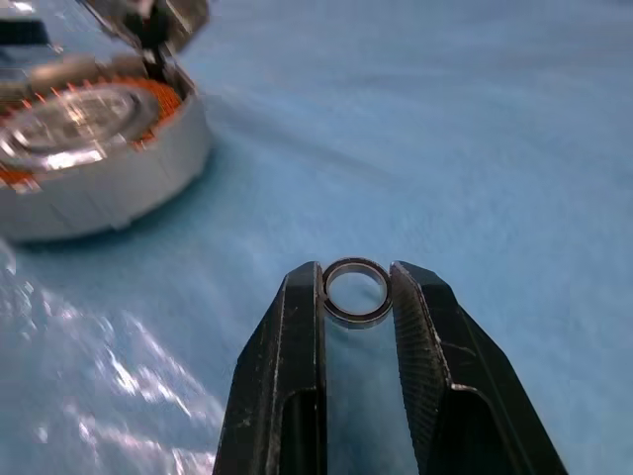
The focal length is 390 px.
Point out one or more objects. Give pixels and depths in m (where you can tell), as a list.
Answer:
- housing [89,138]: 0.133 m
- small metal ring [356,293]

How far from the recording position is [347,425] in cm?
9.3

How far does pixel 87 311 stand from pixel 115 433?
41mm

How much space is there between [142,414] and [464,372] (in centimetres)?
8.0

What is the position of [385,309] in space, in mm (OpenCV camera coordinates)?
(18, 17, 98)

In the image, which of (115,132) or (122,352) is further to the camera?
(115,132)

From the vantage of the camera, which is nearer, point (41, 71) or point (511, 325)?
point (511, 325)

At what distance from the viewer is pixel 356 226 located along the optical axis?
5.56 inches

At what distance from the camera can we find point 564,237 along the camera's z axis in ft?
0.438

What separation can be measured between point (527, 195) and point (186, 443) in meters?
0.142

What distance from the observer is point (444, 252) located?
132 mm

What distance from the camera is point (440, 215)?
143 mm

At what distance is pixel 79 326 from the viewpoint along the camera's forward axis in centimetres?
11.5

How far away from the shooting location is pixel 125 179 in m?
0.125

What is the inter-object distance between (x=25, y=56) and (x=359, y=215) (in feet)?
0.800

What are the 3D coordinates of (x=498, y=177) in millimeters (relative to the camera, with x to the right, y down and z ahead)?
(74, -26, 156)

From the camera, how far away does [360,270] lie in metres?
0.106
